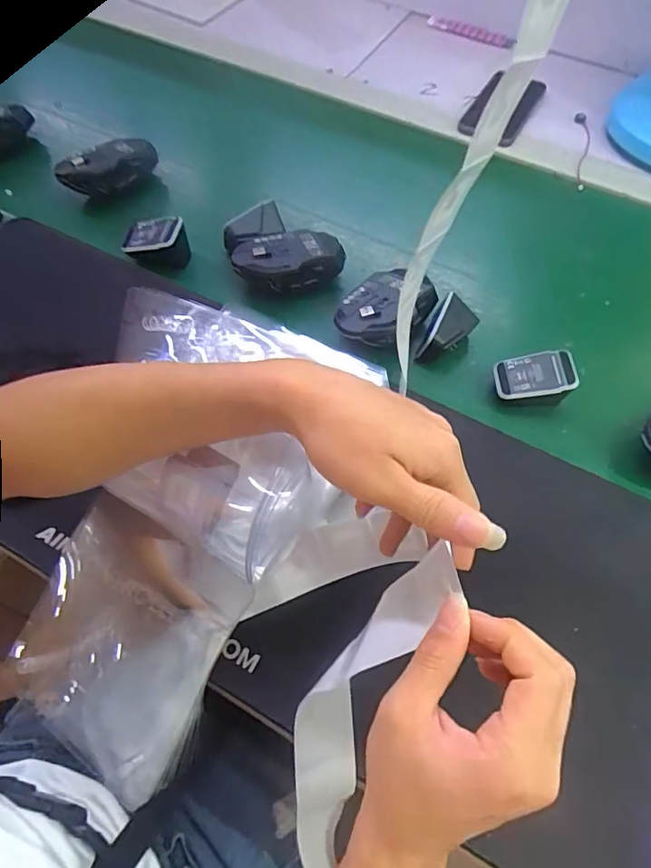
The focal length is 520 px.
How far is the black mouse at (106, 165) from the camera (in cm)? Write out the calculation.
Edges: (62, 185), (156, 149)
Actual size ≈ 13.3 cm
Size in the image = √((156 − 62)² + (185 − 149)²) = 101 px
Depth = focal length × actual size / size in the image = 520 × 13.3 / 101 = 68.5 cm
